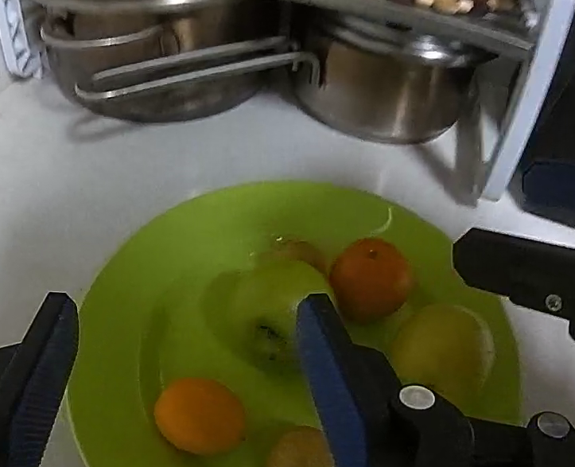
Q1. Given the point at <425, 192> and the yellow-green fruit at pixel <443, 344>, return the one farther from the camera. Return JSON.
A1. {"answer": "point at <425, 192>"}

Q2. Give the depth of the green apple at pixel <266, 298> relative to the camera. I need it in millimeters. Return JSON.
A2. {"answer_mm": 206}

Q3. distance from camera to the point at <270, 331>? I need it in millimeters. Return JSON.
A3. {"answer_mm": 206}

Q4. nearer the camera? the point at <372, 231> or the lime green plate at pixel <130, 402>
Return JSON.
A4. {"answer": "lime green plate at pixel <130, 402>"}

